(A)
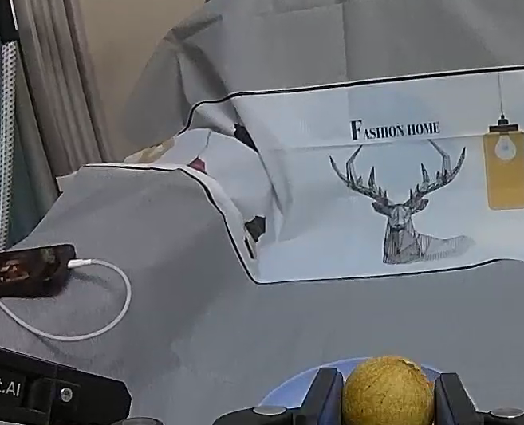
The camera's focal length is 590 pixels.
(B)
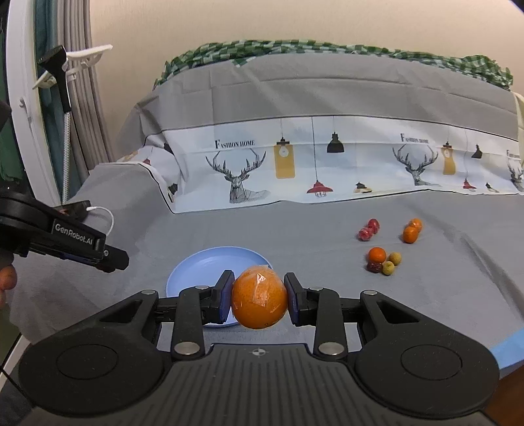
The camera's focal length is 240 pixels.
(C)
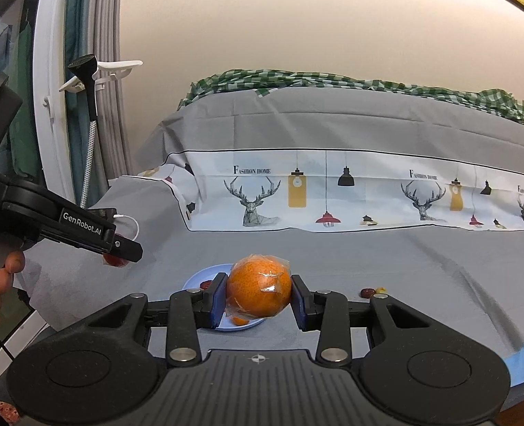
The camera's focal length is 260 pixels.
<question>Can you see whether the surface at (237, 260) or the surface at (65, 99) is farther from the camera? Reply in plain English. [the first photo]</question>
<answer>The surface at (65, 99) lies farther out.</answer>
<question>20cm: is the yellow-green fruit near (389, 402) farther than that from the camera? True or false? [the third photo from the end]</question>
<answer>false</answer>
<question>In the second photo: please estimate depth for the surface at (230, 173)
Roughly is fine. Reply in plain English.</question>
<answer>Roughly 77cm from the viewpoint.</answer>
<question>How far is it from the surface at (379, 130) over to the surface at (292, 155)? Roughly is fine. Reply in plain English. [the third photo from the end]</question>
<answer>Straight line: 13cm.</answer>
